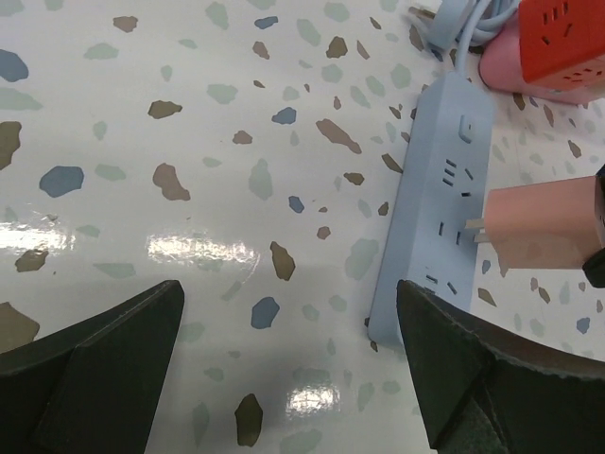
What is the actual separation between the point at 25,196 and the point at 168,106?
7.0 centimetres

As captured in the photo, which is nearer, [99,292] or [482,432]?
[482,432]

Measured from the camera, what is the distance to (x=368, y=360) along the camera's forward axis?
188mm

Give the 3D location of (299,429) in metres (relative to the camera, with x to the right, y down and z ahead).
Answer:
(-0.004, 0.090, 0.165)

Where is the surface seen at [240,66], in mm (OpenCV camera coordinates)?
(-36, -86, 193)

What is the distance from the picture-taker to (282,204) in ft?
0.61

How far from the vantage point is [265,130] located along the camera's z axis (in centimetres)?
19.1

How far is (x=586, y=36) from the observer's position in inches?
8.67

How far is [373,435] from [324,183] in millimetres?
130

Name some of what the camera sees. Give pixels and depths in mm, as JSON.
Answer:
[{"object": "plug", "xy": [544, 236], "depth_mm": 155}, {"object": "bright red cube", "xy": [562, 38], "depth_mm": 231}]

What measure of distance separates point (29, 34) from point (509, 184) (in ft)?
0.97

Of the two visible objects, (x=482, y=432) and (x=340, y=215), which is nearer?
(x=482, y=432)

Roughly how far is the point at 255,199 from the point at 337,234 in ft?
0.15

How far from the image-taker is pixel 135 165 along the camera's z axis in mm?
159

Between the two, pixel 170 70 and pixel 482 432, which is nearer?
pixel 482 432

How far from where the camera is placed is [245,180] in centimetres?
18.0

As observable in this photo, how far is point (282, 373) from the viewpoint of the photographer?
167 mm

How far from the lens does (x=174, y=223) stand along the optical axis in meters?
0.16
